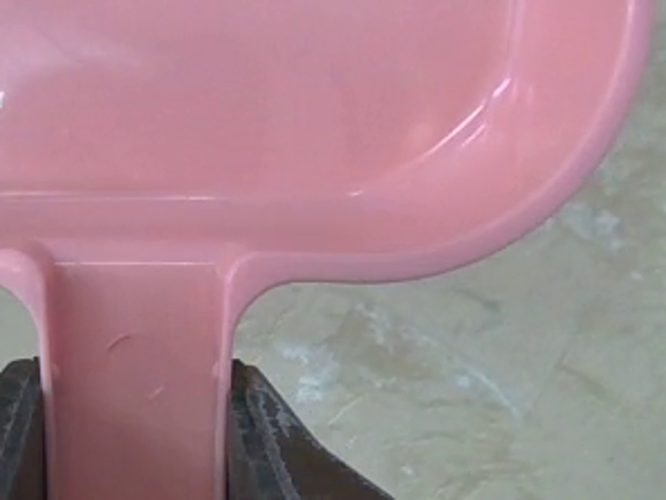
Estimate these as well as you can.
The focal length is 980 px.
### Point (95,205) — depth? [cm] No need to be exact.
15

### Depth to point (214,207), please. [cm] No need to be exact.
15

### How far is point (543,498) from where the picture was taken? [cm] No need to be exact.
35

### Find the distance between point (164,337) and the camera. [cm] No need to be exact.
13

